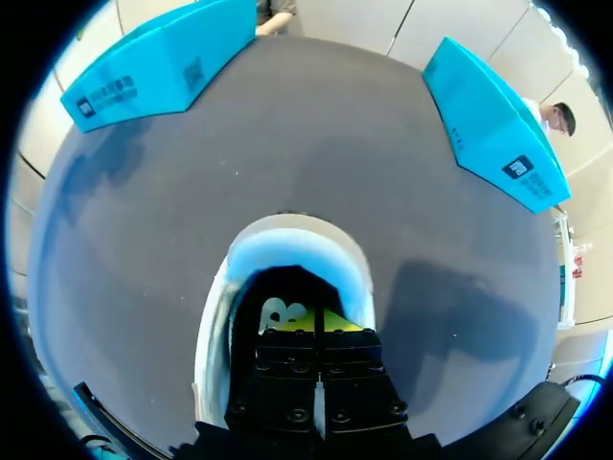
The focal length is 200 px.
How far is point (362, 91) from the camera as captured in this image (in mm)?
254

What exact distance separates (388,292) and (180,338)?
20.1 cm

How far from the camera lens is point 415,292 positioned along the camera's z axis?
18.2 cm

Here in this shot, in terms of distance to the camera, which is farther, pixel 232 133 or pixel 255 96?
pixel 255 96

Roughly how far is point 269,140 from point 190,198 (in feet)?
0.344

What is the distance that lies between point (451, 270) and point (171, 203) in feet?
1.031

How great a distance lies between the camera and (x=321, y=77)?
249 millimetres

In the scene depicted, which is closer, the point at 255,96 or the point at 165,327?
the point at 165,327

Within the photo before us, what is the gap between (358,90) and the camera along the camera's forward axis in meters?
0.252

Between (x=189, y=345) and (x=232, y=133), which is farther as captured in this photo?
(x=232, y=133)

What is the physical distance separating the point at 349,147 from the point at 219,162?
0.472 ft

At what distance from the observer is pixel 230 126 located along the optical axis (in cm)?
19.7

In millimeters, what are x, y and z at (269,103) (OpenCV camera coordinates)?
(-66, -170, 215)

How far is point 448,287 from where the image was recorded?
191 mm

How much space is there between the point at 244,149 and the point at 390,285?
20.2cm

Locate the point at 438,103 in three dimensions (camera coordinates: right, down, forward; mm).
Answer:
(231, -259, 283)

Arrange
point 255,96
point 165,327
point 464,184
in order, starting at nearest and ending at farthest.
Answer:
point 165,327
point 255,96
point 464,184

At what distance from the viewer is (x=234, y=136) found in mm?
194

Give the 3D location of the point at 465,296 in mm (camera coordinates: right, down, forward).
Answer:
(179, 75, 193)

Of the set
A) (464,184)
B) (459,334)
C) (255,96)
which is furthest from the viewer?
(464,184)

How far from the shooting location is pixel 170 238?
0.155 m

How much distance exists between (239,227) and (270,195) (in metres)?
0.041

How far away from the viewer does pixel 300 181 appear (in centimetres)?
19.2
